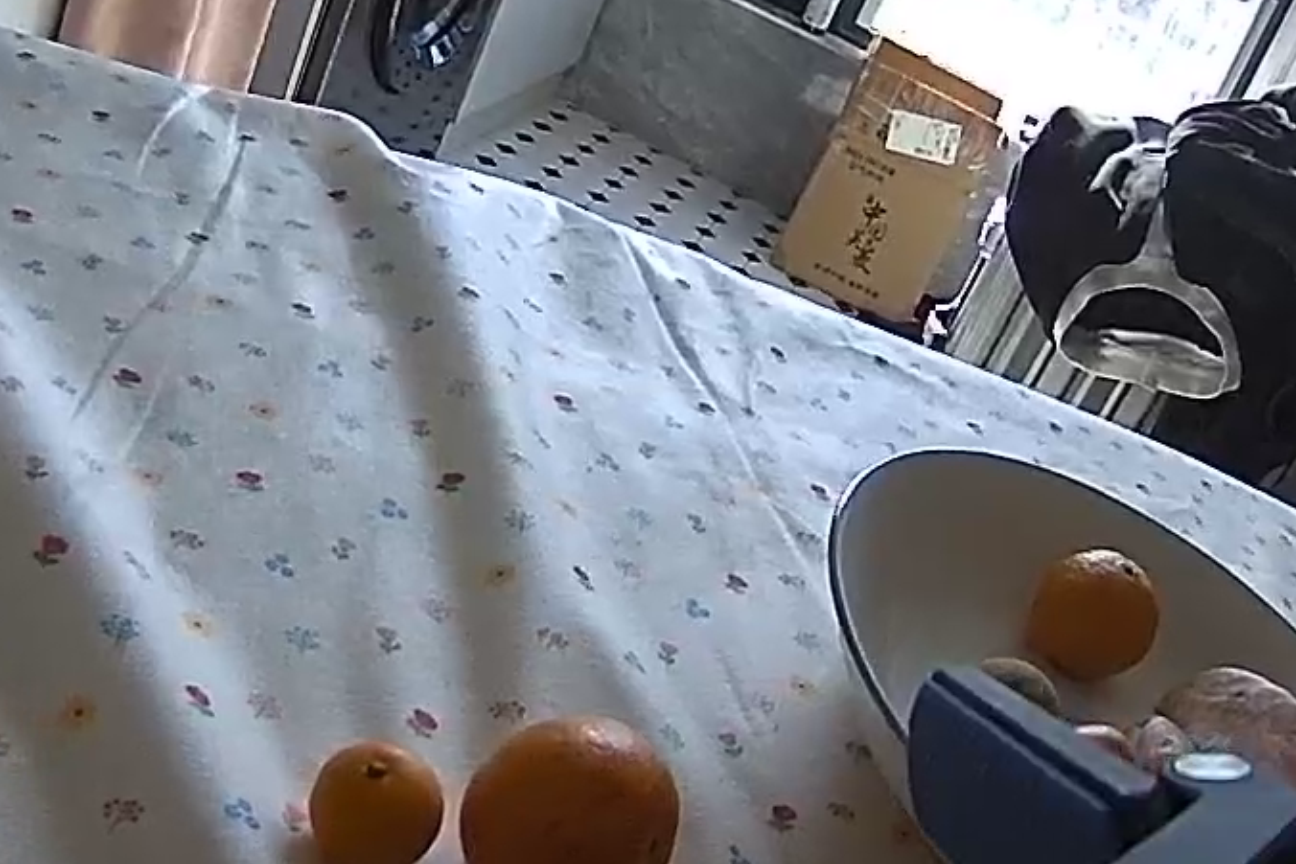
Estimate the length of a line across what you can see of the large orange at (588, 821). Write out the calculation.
True size ~ 4.0 cm
Endpoints: (463, 843), (678, 807)
Apparent size = sqrt((678 - 463)**2 + (843 - 807)**2) = 218 px
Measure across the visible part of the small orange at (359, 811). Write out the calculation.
True size ~ 2.5 cm
Endpoints: (309, 811), (443, 811)
Apparent size = 443 - 309 = 134 px
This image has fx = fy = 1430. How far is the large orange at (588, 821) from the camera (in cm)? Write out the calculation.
Depth = focal length * true size / apparent size = 1430 * 4.0 / 218 = 26.2 cm
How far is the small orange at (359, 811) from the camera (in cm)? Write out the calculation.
Depth = focal length * true size / apparent size = 1430 * 2.5 / 134 = 26.7 cm
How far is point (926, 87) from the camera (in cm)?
244.5
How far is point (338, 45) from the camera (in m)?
1.764
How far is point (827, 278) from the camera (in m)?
2.537
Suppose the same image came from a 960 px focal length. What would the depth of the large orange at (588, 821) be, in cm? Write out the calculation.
Depth = focal length * true size / apparent size = 960 * 4.0 / 218 = 17.6 cm
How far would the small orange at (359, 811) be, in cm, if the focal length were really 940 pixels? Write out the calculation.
Depth = focal length * true size / apparent size = 940 * 2.5 / 134 = 17.5 cm
